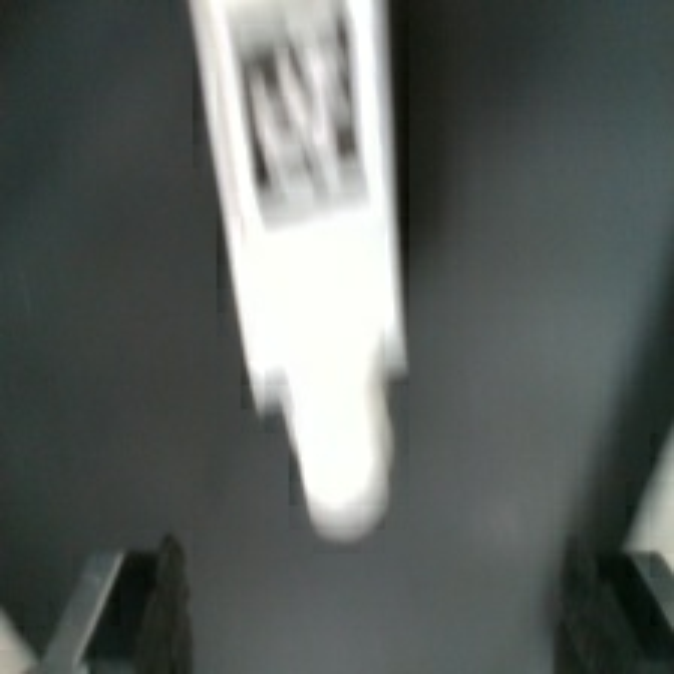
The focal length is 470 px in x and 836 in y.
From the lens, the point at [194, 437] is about 13.2 cm away.
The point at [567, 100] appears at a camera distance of 11.5 cm.
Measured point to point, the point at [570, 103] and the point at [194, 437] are 10.8 cm apart.
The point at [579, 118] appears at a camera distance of 11.6 cm.
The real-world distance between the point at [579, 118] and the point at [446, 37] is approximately 3.5 cm.
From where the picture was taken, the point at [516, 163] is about 11.8 cm away.
